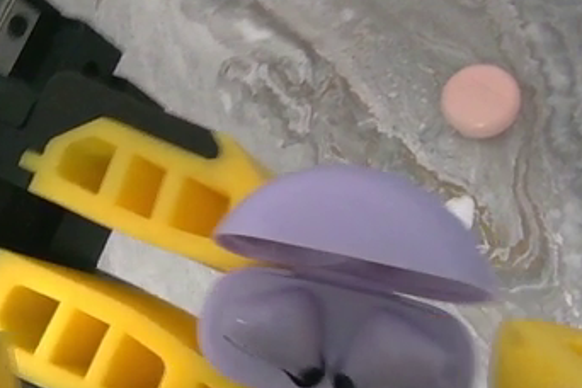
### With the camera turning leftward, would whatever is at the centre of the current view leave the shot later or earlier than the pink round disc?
Later

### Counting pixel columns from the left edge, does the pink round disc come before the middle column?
No

